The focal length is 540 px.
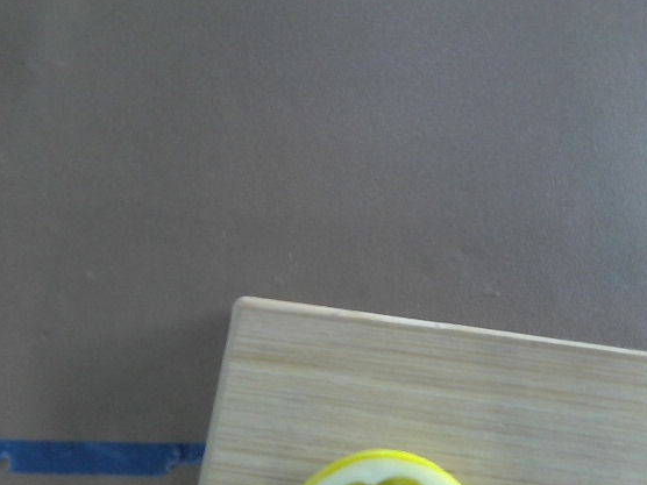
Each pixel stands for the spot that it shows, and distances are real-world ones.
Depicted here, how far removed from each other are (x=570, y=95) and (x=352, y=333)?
0.428 ft

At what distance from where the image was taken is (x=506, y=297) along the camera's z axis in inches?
7.44

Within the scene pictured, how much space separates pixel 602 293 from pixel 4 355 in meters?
0.209

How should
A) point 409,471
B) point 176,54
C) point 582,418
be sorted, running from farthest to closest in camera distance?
point 176,54 > point 582,418 > point 409,471

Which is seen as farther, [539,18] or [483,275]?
[539,18]

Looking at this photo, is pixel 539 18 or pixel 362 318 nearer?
pixel 362 318

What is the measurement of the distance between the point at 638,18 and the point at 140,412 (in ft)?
0.800

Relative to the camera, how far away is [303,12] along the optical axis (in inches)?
8.58

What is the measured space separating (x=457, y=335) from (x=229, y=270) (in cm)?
8.2

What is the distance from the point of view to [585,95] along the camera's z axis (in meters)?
0.209

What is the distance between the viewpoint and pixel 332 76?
21.1 cm

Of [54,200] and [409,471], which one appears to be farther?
[54,200]

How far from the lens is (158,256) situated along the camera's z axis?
19.4cm

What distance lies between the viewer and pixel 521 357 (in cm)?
16.2

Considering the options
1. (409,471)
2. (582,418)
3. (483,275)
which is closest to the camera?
(409,471)

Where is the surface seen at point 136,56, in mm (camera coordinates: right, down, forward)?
(-73, -73, 213)

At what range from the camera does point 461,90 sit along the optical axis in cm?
20.9

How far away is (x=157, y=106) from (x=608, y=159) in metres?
0.173

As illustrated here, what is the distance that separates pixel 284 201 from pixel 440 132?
0.215ft

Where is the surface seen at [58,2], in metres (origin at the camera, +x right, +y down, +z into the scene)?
(-0.107, -0.097, 0.219)

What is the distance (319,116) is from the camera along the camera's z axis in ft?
0.678

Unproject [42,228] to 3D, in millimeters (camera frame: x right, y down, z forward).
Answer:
(-101, -5, 196)

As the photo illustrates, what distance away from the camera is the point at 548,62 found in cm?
21.2
